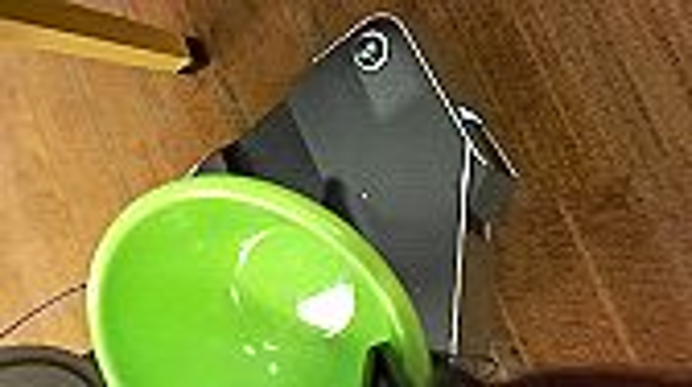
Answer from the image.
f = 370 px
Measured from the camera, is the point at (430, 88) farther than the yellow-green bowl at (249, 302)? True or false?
true
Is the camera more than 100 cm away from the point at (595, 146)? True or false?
false
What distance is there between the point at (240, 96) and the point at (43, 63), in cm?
104.7 cm
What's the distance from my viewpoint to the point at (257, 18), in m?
0.977 m
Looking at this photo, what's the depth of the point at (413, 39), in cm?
52.7 cm
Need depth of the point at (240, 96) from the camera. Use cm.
103.8 cm
